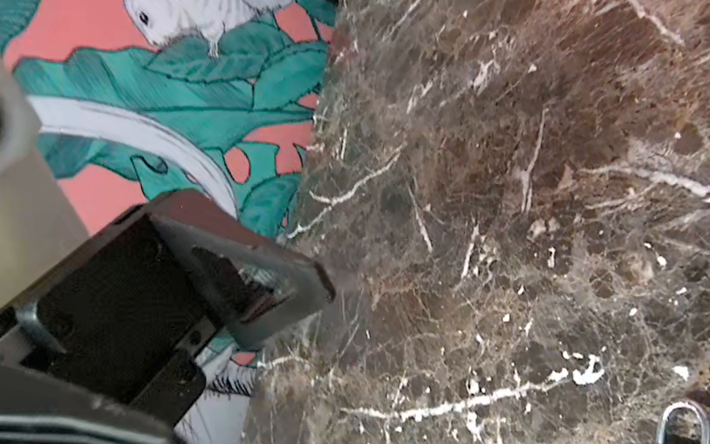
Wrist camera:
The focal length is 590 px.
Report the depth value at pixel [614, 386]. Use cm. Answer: 28.8 cm
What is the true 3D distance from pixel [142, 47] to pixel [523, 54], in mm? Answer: 549 mm
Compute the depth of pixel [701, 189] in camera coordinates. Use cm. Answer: 27.2 cm
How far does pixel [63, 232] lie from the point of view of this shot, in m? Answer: 0.235 m
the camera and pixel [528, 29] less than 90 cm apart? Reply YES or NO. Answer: YES
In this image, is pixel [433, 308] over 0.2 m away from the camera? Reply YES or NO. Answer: YES
